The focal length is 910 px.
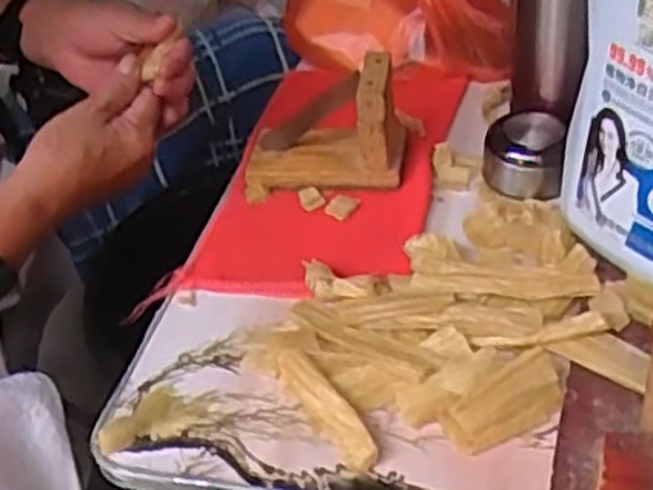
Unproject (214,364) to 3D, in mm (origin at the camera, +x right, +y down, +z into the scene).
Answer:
(-66, 71, 537)

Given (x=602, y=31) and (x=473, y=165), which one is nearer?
(x=602, y=31)

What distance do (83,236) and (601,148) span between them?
556mm

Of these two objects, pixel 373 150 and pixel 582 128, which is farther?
pixel 373 150

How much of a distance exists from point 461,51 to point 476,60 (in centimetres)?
1.5

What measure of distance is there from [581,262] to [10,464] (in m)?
0.36

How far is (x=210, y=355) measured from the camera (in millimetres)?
543

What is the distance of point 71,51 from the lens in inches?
27.20

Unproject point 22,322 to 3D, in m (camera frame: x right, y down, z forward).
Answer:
(-0.292, 0.075, 0.873)

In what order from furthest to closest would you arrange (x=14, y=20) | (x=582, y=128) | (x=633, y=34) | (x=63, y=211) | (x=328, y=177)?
(x=14, y=20) > (x=328, y=177) > (x=63, y=211) > (x=582, y=128) > (x=633, y=34)

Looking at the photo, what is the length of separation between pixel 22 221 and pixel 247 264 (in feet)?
0.48

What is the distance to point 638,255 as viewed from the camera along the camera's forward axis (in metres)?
0.51

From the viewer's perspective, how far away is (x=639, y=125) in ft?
1.53

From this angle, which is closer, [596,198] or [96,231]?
[596,198]

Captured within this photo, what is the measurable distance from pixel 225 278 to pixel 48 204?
4.86 inches

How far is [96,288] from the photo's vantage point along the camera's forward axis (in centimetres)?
90.4

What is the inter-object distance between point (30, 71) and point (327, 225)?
32.4 centimetres

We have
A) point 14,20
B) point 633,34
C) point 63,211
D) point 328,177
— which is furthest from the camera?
point 14,20

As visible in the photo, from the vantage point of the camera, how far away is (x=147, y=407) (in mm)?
513

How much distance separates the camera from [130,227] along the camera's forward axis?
0.90 m

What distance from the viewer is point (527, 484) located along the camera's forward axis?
0.45 meters

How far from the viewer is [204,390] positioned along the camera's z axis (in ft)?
1.71

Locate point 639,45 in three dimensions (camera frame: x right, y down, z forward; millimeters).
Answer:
(153, -98, 443)
